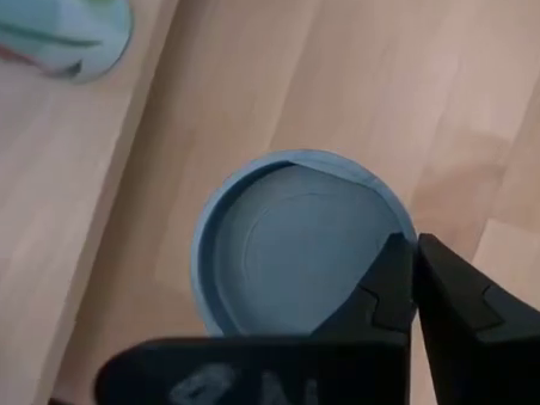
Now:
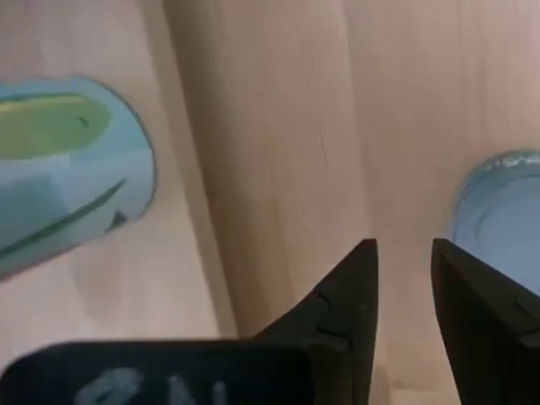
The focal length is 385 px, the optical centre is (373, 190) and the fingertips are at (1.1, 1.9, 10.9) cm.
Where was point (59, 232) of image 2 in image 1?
[36, 42]
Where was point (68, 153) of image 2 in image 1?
out of view
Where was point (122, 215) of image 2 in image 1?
[80, 67]
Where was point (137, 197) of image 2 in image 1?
[100, 62]
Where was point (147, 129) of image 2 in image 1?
[134, 21]
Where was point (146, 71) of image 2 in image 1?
out of view
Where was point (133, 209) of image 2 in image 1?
[90, 68]
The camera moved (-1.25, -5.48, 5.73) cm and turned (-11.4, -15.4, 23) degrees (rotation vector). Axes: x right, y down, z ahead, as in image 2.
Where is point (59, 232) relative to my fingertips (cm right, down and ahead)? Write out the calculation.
Same point in image 1: (36, 42)
Lens distortion: small
Without the rotation = (36, 42) rotated by (11.4, 15.4, -23) degrees = (134, 97)
Disparity in y = 97 - 232 = -135 px
Pixels from centre = 97 - 190 = -93 px
Depth = (focal length · move down - pixels from centre · move ahead) / disparity = (385 · (-5.48) - (-93) · 5.73) / (-135) = (-2109.8 - (-532.89)) / (-135) = -1576.91 / (-135) = 11.7 cm
Right of the camera ≈ -9.7 cm
Down from the camera ≈ 1.3 cm
Offset = (right, down, depth) - fingertips = (-9.7, 1.3, 11.7) - (1.1, 1.9, 10.9) = (-10.8, -0.6, 0.8) cm
Is that point where the fingertips would close? no
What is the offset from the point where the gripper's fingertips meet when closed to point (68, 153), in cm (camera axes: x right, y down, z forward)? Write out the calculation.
Same point in image 1: out of view, so can't triangulate
Depth ≈ 11.6 cm
Right of the camera = (x - centre x) · depth / focal length = (68 - 373) · 11.6 / 385 = -9.2 cm
Down from the camera = (y - centre y) · depth / focal length = (153 - 190) · 11.6 / 385 = -1.1 cm
Offset = (right, down, depth) - fingertips = (-9.2, -1.1, 11.6) - (1.1, 1.9, 10.9) = (-10.3, -3.0, 0.7) cm
Is that point where the fingertips would close? no
